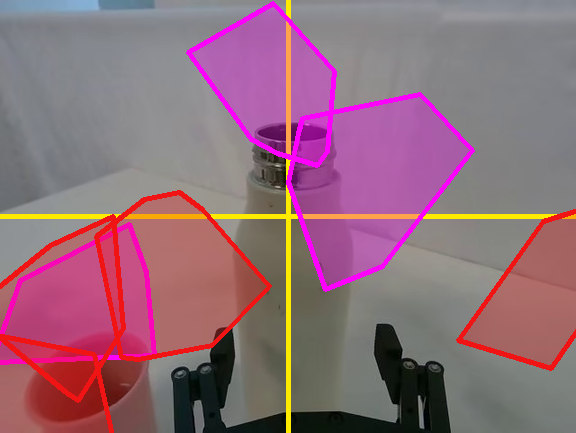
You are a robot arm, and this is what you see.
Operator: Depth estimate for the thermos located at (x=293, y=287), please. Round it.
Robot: I'd say 19cm.
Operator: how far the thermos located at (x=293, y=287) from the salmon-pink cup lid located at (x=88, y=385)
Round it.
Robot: Best guess: 17cm.
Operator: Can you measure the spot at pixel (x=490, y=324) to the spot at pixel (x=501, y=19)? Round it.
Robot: Roughly 31cm in a straight line.
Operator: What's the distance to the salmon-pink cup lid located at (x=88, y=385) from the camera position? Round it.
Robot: About 25cm from the camera.
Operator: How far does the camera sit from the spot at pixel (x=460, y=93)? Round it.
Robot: Somewhere near 39cm.
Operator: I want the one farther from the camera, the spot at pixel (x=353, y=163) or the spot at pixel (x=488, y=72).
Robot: the spot at pixel (x=353, y=163)
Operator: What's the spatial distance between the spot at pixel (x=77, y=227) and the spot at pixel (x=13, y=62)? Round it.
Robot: 57cm
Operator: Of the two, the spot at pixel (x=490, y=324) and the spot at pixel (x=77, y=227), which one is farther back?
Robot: My answer is the spot at pixel (x=77, y=227).
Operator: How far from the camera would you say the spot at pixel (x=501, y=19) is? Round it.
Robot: About 34cm.
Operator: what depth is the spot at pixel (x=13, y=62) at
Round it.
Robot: Approximately 84cm.
